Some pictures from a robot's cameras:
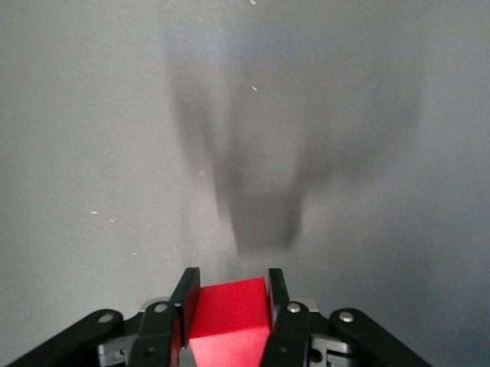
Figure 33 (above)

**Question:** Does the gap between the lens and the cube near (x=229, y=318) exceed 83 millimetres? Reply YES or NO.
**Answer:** YES

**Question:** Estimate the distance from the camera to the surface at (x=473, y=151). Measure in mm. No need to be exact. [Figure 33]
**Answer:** Close to 173 millimetres.

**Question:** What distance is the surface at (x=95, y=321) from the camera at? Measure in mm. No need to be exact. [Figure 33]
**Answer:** I'd estimate 107 millimetres.

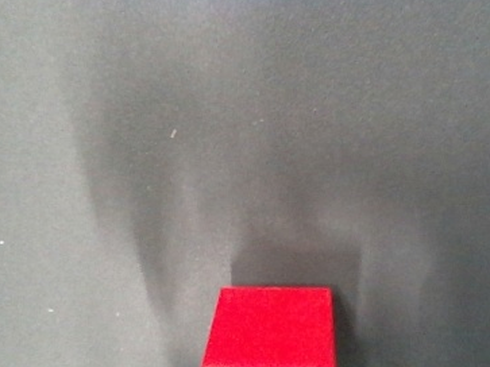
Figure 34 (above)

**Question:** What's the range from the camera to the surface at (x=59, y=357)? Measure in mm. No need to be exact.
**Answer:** Approximately 192 millimetres.

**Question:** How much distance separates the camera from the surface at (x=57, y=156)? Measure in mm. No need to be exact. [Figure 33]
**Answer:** Roughly 188 millimetres from the viewpoint.

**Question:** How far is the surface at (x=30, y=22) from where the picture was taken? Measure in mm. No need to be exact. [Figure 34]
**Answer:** Somewhere near 158 millimetres.

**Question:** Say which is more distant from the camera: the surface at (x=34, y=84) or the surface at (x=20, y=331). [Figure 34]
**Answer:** It would be the surface at (x=20, y=331).

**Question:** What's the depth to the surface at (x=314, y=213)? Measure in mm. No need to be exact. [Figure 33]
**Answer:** That's 192 millimetres.

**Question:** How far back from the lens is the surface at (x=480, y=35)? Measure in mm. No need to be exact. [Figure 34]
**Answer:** Somewhere near 140 millimetres.

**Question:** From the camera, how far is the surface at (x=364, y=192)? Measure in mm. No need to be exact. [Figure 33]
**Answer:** 186 millimetres.

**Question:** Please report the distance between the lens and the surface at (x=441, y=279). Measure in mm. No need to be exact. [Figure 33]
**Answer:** Estimated at 204 millimetres.

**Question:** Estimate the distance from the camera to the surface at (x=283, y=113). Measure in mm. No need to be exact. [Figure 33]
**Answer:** 172 millimetres.

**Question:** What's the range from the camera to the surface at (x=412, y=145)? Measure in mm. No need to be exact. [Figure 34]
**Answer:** It's 151 millimetres away.

